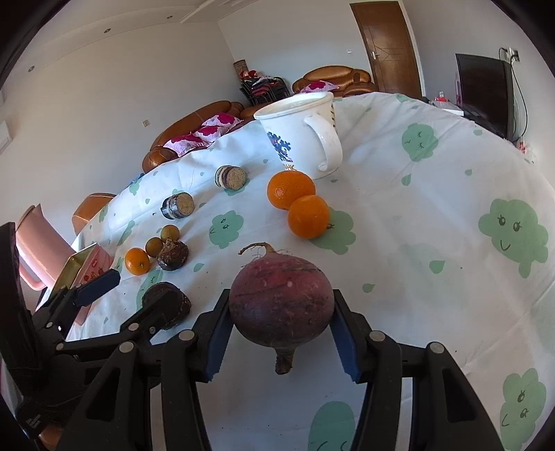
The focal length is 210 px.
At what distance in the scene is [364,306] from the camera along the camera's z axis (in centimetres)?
12.8

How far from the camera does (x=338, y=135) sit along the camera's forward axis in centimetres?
28.5

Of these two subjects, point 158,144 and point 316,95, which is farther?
point 158,144

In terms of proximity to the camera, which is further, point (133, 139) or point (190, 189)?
point (133, 139)

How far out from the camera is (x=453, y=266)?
0.114 metres

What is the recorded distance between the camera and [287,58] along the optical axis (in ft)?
9.711

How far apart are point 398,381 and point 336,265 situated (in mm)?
114

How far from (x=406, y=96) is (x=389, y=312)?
0.333 meters

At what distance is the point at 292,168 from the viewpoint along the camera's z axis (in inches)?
10.05

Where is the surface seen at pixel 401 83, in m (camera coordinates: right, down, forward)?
(2.186, -2.814, 2.605)

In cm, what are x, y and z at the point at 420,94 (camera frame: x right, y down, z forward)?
(257.2, -263.1, 257.5)

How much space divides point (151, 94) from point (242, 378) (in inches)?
135.85

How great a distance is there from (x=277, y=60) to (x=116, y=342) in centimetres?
458.9

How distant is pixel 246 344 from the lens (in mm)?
135

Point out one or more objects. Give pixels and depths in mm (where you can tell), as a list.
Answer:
- round purple-red beet (281, 305): 85 mm
- pink jug (34, 243)

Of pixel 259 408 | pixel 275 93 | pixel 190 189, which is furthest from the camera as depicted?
pixel 275 93

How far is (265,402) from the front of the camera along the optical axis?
10.2 centimetres

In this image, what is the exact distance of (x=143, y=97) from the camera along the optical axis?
200.9cm
